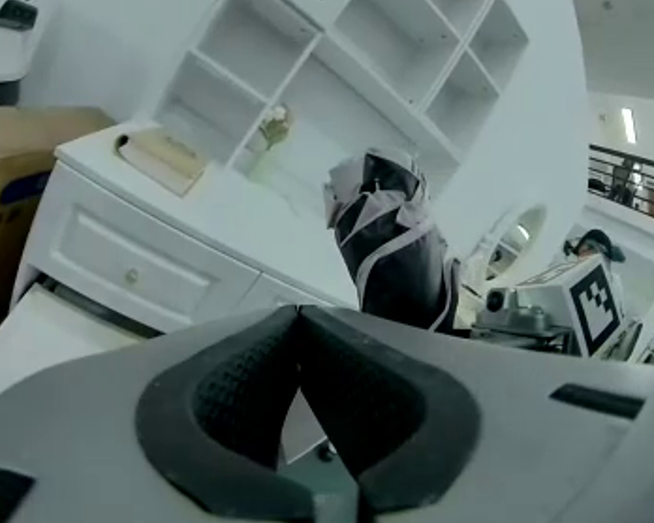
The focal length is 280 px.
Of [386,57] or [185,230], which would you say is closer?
[185,230]

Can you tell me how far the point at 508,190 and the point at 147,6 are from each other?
2.09 metres

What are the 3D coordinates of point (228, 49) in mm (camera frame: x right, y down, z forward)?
(-339, -714, 751)

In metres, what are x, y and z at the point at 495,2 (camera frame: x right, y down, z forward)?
(0.740, -0.977, 0.758)

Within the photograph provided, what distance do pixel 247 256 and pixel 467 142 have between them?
1.03 meters

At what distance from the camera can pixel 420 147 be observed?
1232 millimetres

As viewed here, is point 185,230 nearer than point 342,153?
Yes

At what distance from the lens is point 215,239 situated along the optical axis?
47.6 cm

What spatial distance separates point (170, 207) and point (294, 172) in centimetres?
72.3

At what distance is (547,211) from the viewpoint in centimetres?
188.6

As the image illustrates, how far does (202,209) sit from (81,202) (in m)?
0.22

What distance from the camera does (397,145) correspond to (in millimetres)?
1206

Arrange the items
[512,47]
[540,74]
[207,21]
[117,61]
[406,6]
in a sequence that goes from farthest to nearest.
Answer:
1. [540,74]
2. [512,47]
3. [406,6]
4. [117,61]
5. [207,21]

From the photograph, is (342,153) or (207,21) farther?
(342,153)

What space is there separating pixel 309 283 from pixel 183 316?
0.26 m

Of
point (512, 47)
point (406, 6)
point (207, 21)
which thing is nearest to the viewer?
point (207, 21)

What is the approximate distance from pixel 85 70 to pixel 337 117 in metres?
1.00

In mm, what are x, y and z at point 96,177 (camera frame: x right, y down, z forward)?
(-363, -109, 351)

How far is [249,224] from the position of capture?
639mm

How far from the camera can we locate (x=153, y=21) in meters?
0.63

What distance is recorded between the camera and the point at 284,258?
618 millimetres

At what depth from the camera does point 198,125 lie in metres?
0.87

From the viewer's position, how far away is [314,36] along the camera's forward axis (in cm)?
64.5
